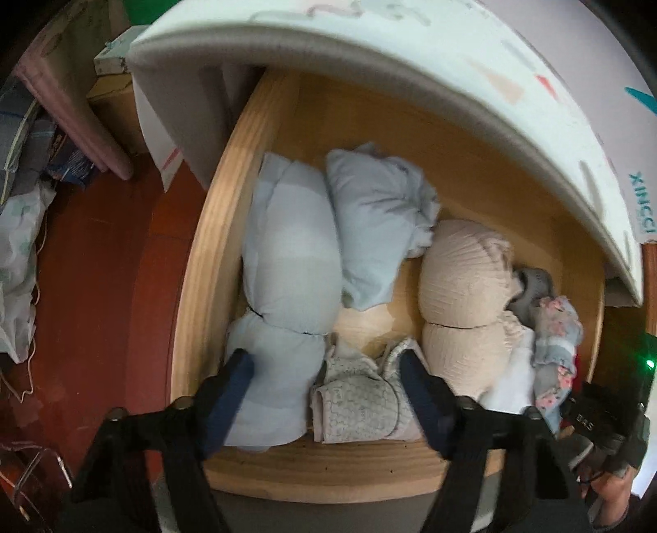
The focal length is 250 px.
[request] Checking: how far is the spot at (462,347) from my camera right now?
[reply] approx. 14.4 cm
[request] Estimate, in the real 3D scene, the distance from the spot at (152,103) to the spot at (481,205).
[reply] approx. 27.3 cm
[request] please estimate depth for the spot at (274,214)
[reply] approx. 13.3 cm
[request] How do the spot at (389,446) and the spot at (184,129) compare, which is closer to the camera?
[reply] the spot at (184,129)
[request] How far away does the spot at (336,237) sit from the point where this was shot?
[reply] approx. 14.4 cm
